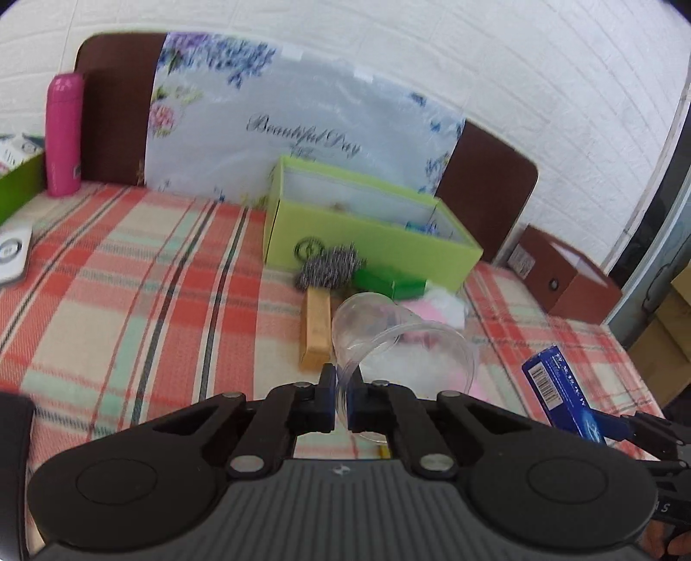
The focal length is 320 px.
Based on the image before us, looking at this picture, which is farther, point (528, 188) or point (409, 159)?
point (528, 188)

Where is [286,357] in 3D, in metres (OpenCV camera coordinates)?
(-0.050, 0.060, 0.285)

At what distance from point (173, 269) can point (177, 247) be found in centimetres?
4.2

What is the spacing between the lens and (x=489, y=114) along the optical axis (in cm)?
46.1

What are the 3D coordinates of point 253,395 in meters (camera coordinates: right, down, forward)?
(-0.071, 0.084, 0.245)

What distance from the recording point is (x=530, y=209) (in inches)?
23.72

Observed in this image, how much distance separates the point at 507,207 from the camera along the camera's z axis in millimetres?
563

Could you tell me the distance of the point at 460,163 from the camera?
0.497 metres

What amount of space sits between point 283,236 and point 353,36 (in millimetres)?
325

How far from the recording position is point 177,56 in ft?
1.037

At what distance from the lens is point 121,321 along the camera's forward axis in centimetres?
24.3

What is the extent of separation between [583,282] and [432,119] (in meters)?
0.420

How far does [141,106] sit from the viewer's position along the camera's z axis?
1.144ft

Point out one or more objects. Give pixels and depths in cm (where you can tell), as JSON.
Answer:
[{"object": "pink bottle", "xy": [65, 134]}, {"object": "small green box", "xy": [388, 282], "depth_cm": 32.6}, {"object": "clear plastic cup", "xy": [388, 341]}, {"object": "steel scourer", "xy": [330, 267], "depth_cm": 34.4}, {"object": "brown box", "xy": [570, 281], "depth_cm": 49.2}, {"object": "gold box", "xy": [318, 332], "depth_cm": 28.5}]

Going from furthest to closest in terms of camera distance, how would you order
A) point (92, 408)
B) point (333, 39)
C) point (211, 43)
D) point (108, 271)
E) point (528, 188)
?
1. point (528, 188)
2. point (333, 39)
3. point (211, 43)
4. point (108, 271)
5. point (92, 408)

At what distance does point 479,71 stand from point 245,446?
59.1cm

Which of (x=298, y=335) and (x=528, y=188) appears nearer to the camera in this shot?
(x=298, y=335)

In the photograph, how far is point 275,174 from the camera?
1.421ft
